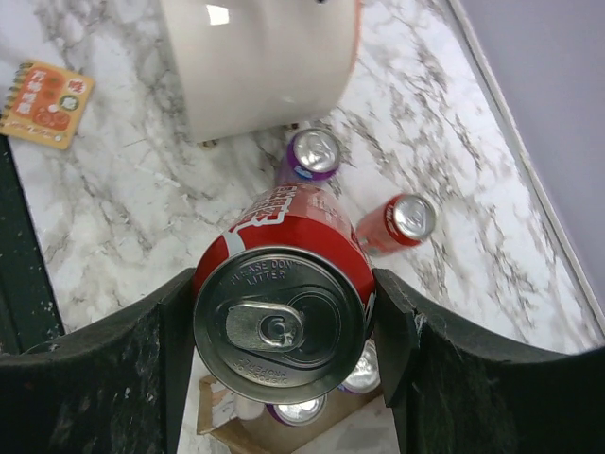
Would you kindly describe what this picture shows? A dark gripper holds a red can above a marble-patterned surface, with more red and purple cans, a white rounded object and a small orange notebook-like item around it.
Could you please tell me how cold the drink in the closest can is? Sorry, the photo can't show that.
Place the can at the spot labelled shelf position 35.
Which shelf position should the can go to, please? The can should go to shelf position 35.
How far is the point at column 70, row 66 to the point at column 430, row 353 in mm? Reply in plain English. Just about 580 mm.
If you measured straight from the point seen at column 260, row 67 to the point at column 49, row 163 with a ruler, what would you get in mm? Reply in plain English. That's roughly 310 mm.
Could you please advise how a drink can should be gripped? Gently around its sides, without crushing it.
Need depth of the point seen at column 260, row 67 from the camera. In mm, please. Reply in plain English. Looks like 331 mm.
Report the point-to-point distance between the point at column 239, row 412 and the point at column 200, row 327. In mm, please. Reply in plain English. ~224 mm
